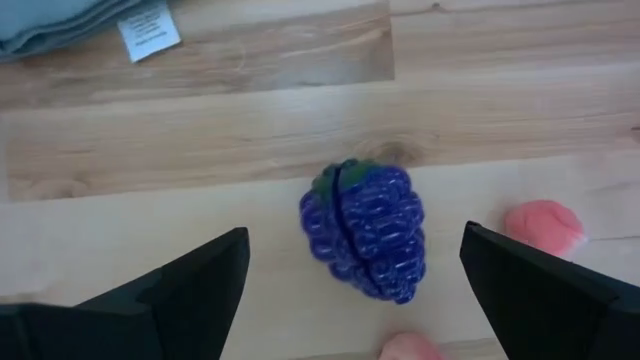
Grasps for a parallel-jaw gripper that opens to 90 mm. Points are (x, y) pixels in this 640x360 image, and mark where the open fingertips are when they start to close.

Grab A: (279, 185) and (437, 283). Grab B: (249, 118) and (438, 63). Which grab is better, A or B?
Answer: A

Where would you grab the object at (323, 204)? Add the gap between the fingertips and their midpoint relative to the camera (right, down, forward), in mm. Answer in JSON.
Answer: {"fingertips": [[279, 239], [436, 219]], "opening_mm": 70, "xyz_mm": [16, 21, 144]}

